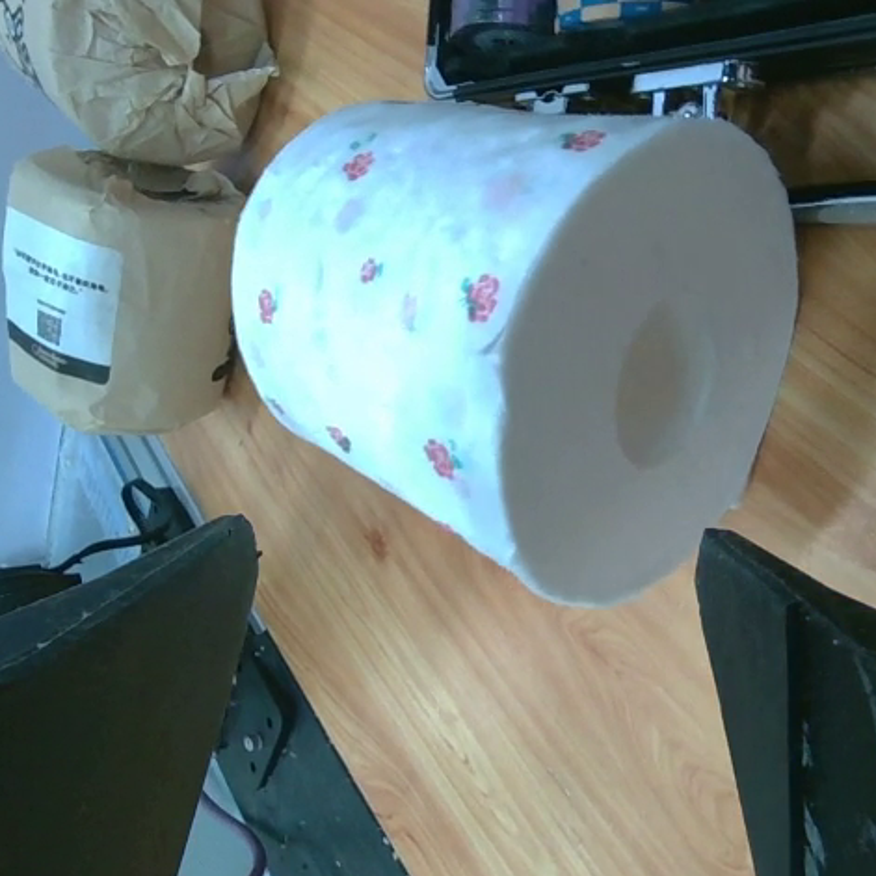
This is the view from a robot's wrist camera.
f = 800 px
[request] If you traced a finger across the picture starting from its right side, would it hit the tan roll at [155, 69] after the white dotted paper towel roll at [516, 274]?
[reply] yes
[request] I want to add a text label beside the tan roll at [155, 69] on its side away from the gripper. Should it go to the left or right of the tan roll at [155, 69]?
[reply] left
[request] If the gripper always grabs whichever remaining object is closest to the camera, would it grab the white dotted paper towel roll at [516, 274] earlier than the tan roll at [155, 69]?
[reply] yes
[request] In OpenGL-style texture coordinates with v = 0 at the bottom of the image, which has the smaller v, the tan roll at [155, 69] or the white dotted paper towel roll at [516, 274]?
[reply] the white dotted paper towel roll
